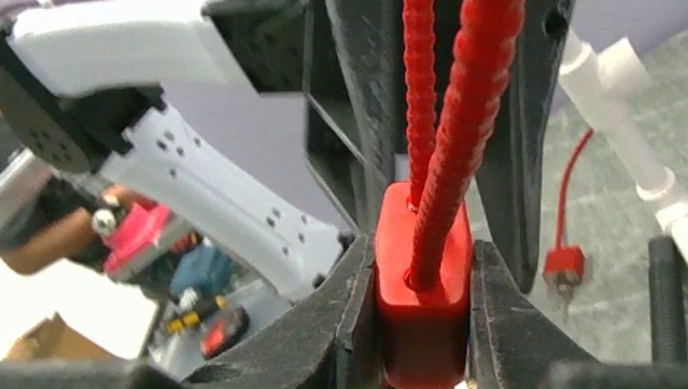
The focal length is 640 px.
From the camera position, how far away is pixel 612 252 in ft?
1.798

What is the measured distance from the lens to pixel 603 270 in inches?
21.34

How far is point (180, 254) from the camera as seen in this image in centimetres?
147.7

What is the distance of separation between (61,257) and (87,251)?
5.98 inches

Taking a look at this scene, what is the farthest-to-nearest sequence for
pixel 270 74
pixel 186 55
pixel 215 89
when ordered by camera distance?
pixel 215 89, pixel 186 55, pixel 270 74

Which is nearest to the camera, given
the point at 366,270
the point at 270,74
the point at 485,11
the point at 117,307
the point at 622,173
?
the point at 485,11

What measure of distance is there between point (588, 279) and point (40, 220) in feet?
3.859

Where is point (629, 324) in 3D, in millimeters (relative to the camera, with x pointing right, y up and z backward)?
(227, -105, -484)

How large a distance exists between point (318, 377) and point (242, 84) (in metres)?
0.311

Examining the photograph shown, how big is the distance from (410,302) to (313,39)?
12.1 centimetres

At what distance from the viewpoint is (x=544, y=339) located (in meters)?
0.085

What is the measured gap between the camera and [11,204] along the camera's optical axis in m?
1.004

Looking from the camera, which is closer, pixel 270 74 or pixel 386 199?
pixel 386 199

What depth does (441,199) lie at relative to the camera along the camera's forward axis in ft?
0.299

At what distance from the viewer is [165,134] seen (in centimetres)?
52.7

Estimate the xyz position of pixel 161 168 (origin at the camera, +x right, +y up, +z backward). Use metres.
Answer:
(-0.137, 0.020, -0.519)

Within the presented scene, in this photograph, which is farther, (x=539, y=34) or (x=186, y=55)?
(x=186, y=55)

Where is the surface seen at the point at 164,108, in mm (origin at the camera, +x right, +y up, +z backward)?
(-139, 69, -533)

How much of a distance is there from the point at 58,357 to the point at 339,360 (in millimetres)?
2932

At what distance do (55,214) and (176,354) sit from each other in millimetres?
503

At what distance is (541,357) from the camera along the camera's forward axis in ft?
0.260

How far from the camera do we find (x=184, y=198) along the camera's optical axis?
530 millimetres

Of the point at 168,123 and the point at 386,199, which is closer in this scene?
the point at 386,199
